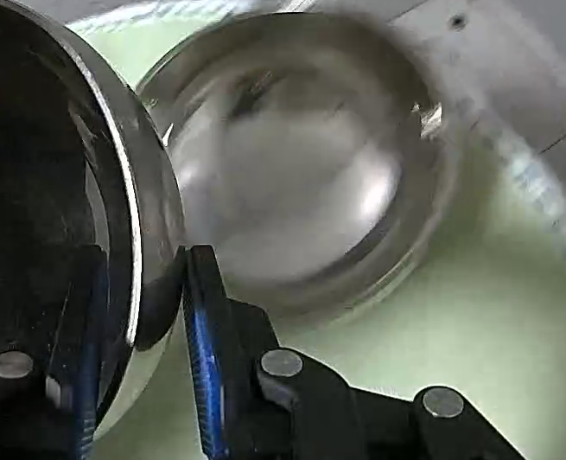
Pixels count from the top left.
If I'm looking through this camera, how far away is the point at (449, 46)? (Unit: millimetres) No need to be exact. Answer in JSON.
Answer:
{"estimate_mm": 1367}
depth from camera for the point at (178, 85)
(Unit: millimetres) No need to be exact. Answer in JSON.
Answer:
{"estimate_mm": 225}
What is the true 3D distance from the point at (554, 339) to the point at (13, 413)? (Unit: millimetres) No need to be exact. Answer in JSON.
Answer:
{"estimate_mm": 205}
